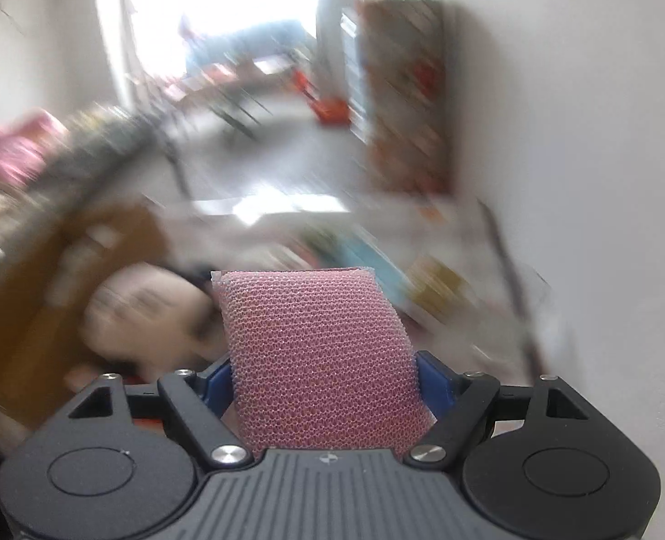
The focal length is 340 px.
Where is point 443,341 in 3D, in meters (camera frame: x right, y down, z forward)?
(0.116, 0.075, 0.339)

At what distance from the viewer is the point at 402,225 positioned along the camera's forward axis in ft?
1.630

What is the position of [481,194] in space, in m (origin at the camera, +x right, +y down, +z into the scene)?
(0.252, -0.127, 0.527)

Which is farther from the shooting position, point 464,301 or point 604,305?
point 464,301

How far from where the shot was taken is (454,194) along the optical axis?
0.740 meters

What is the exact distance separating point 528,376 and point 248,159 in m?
1.902

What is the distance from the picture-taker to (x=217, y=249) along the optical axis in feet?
1.702

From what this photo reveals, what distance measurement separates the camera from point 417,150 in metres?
0.726

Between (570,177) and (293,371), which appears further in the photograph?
(570,177)

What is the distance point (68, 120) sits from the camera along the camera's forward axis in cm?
217.4

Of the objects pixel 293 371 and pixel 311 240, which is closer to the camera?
pixel 293 371

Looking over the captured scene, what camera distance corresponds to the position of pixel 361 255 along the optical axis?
44.4 centimetres

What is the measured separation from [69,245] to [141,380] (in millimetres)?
478

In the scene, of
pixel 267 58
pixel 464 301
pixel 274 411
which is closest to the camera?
pixel 274 411

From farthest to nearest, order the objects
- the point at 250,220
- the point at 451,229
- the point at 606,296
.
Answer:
the point at 250,220 → the point at 451,229 → the point at 606,296

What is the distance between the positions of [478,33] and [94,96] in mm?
3275

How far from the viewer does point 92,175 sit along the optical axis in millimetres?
879

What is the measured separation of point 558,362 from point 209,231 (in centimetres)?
55.0

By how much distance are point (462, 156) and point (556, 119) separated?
402mm

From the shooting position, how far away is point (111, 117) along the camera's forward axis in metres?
1.097

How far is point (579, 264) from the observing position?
231 millimetres

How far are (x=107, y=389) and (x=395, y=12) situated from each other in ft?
2.375

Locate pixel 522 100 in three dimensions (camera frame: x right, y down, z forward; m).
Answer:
(0.222, -0.199, 0.316)
